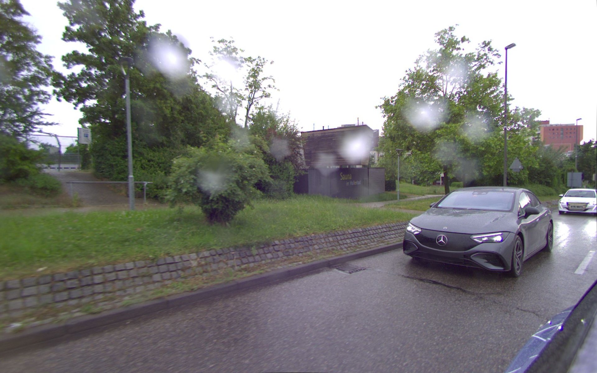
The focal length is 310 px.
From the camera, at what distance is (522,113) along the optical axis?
24.5 m

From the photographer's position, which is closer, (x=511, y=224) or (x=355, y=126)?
(x=511, y=224)

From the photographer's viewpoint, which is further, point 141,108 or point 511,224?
point 141,108

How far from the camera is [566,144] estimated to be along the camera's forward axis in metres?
29.3

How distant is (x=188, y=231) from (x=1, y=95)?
1437 centimetres

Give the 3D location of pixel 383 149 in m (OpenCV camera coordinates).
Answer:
(13.63, -4.86, 47.34)

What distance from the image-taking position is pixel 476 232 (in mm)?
5165

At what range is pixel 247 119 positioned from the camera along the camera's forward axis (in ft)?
88.1

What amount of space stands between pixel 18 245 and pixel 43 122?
13.1m

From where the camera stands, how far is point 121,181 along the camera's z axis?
12.6 meters

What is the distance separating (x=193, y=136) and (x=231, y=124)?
145 inches

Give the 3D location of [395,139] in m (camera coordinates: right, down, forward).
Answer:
(10.51, -4.38, 32.09)

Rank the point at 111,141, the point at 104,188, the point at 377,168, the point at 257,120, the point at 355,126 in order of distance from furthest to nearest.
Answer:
the point at 377,168
the point at 355,126
the point at 257,120
the point at 111,141
the point at 104,188

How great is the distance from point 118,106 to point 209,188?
37.6 ft

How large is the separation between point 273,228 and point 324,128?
2661 centimetres

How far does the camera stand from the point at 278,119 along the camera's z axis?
2364 cm

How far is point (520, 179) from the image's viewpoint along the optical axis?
28392 millimetres

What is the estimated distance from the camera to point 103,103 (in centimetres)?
1372

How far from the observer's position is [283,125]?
74.2 ft

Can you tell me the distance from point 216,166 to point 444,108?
89.4 ft

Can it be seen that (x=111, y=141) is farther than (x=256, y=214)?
Yes

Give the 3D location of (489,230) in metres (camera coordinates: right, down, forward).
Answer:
(3.22, 0.76, 5.11)

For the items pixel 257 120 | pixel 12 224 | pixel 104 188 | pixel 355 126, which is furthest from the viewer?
pixel 355 126
